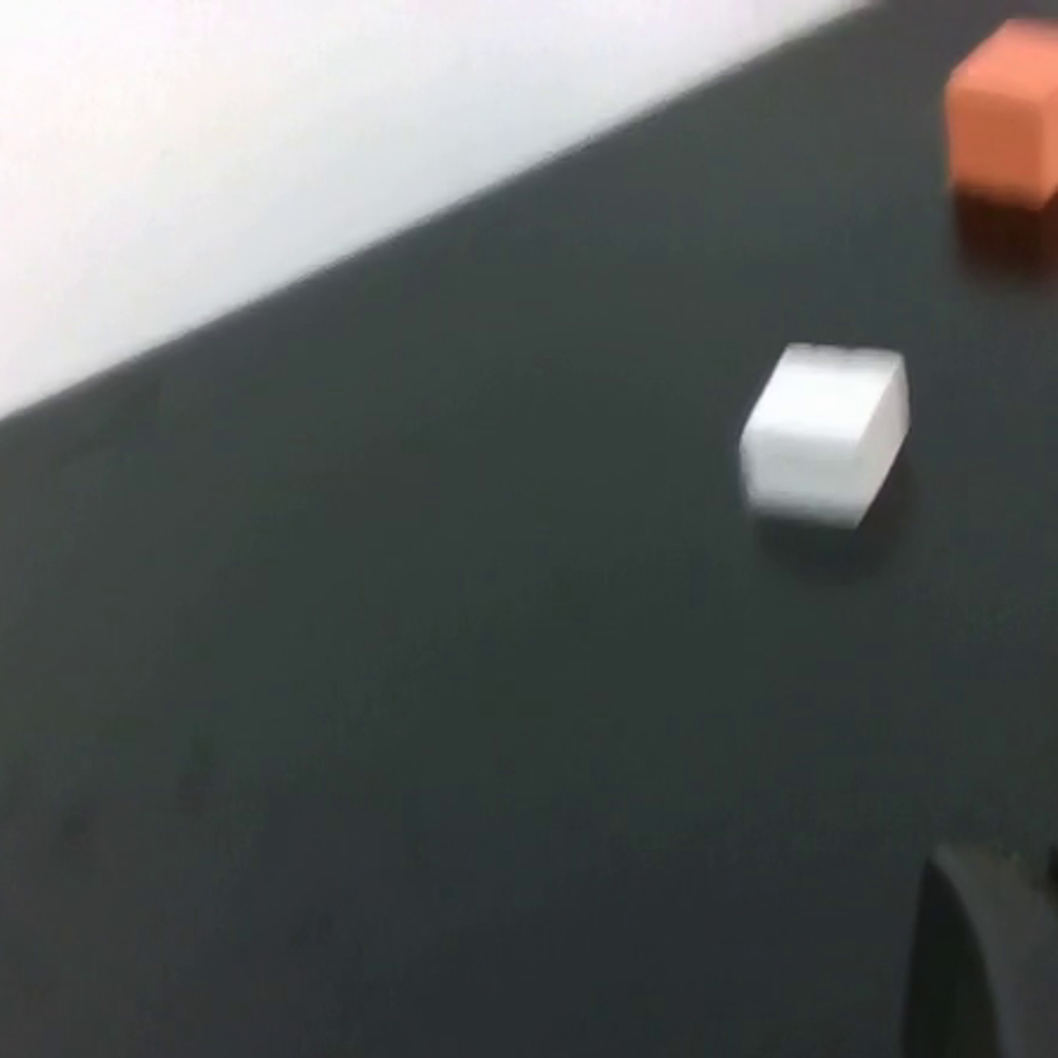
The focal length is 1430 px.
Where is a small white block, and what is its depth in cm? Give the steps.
Location: (823, 433)
Opposite edges: (747, 425), (901, 444)
Apparent size = √((901 − 747)² + (444 − 425)²) = 155 px
Real size ≈ 4.5 cm
Depth = focal length × real size ÷ apparent size = 1430 × 4.5 ÷ 155 = 41.5 cm
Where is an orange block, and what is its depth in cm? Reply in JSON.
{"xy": [1026, 107], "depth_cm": 46.9}
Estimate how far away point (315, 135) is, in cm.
56.7
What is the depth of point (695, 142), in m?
0.578
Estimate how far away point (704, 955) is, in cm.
32.3
